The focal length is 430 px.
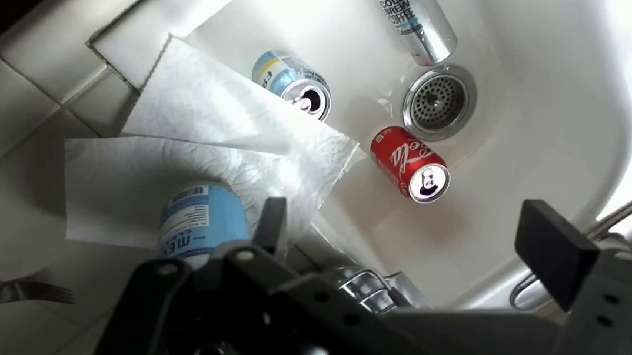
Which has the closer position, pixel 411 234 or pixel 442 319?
pixel 442 319

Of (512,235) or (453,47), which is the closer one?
(453,47)

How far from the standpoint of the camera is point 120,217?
35.4 centimetres

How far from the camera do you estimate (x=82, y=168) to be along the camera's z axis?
0.333 meters

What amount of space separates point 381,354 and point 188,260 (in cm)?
22.7

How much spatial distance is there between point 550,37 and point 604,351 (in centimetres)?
53.0

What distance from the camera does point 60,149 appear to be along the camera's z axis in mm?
326

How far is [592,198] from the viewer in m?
0.560

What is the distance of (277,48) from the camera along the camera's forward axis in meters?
0.518

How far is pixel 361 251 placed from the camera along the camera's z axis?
19.04 inches

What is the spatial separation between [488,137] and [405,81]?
0.179 m

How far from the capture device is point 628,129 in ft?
1.660

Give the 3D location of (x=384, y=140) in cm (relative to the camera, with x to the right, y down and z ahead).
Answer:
(9.6, -5.1, 59.9)

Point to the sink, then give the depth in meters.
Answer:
(411, 235), 0.676 meters

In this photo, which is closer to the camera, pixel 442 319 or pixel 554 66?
pixel 442 319

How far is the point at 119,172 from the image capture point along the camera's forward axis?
33.8cm

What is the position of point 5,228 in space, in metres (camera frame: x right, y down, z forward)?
(-0.248, 0.041, 0.349)

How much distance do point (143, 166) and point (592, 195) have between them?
0.545m
